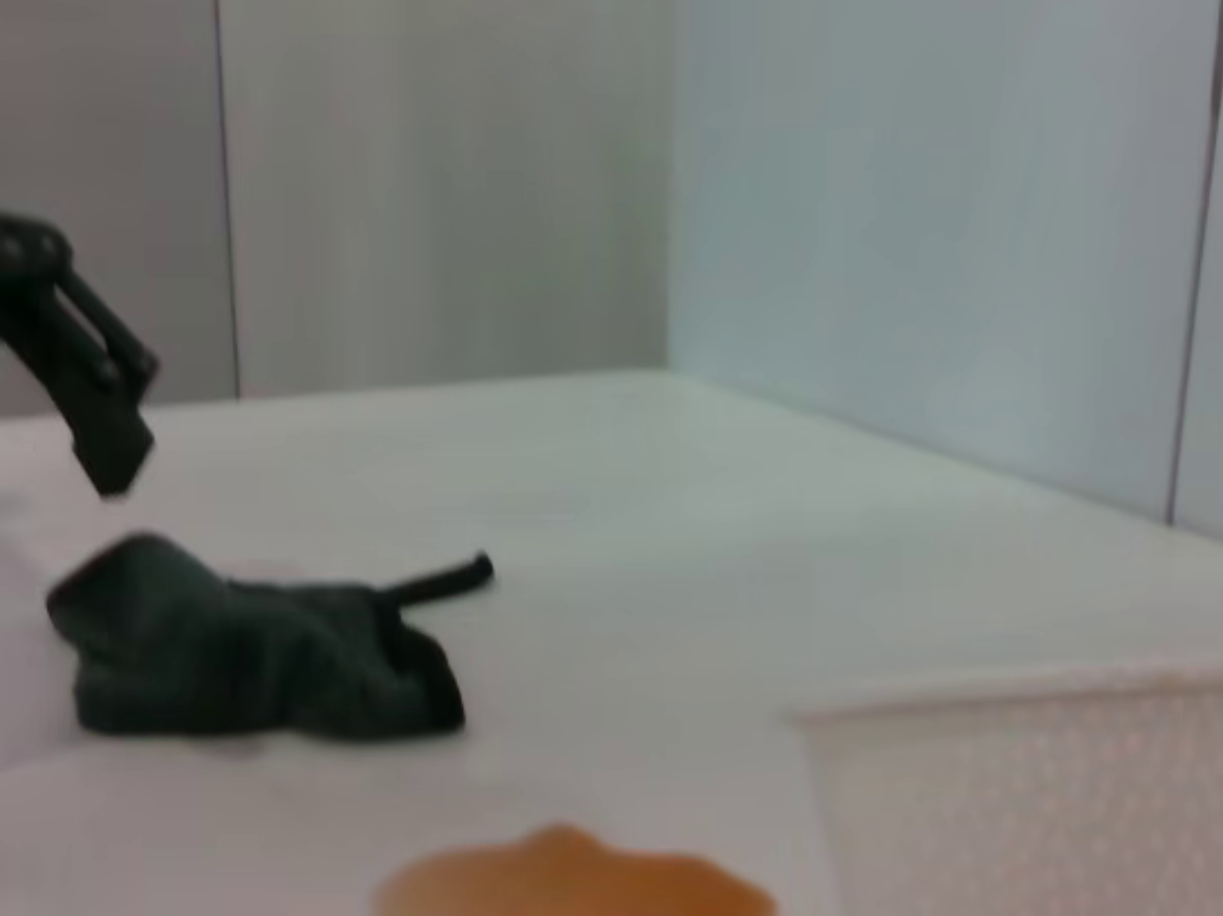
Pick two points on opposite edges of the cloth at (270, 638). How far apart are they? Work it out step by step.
Real size ≈ 10.8 cm
Endpoints: (58, 632), (436, 643)
Apparent size = √((436 − 58)² + (643 − 632)²) = 378 px
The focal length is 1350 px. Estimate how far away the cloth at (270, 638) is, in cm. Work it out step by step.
Distance from the camera = focal length × real size ÷ apparent size = 1350 × 10.8 ÷ 378 = 38.6 cm
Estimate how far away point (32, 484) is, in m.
0.57
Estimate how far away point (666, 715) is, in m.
0.38
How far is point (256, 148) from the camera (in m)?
1.63
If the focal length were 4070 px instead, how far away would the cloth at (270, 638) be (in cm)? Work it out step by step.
Distance from the camera = focal length × real size ÷ apparent size = 4070 × 10.8 ÷ 378 = 116.3 cm
